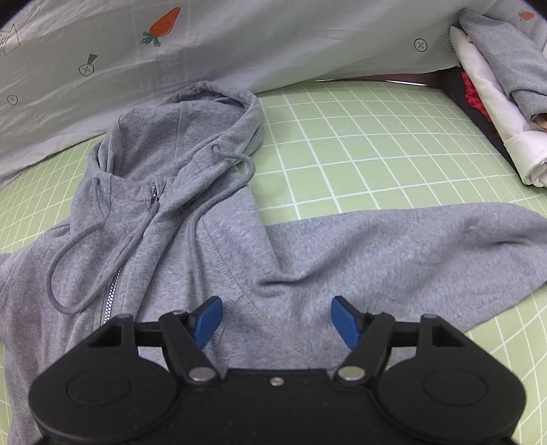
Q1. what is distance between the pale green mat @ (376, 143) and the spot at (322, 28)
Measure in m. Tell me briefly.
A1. About 0.190m apart.

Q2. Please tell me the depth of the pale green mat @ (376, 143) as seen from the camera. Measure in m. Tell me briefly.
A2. It's roughly 0.283m from the lens.

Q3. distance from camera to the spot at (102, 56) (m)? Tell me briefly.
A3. Its depth is about 0.223m.

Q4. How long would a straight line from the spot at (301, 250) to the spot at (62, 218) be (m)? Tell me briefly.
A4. Around 0.316m, point to point.

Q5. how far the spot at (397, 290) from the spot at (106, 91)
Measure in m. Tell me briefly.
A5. 0.456m or so.

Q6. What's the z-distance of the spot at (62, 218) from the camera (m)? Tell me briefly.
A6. The depth is 0.250m.

